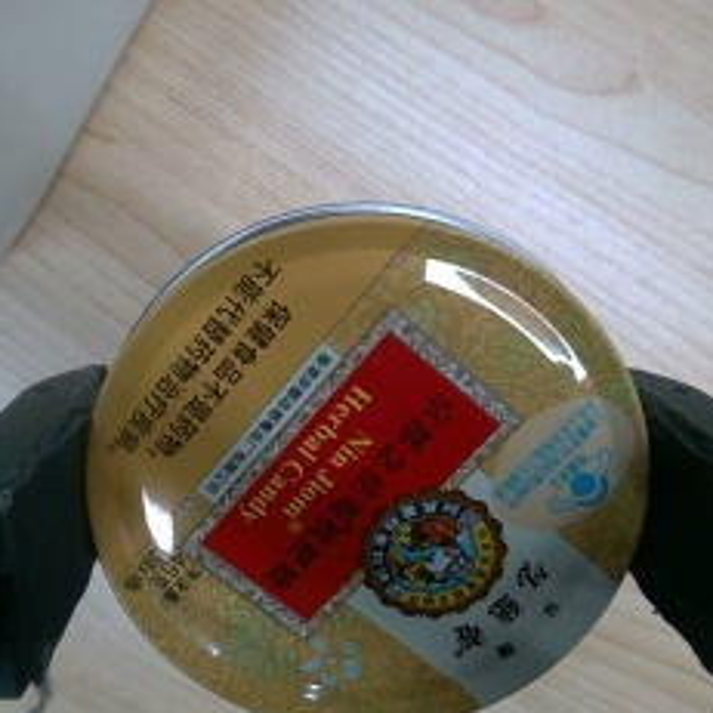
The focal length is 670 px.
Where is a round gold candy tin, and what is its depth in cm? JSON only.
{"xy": [365, 486], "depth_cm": 8.0}
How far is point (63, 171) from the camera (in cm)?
19.9
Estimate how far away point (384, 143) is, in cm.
19.4
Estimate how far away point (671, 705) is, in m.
0.230
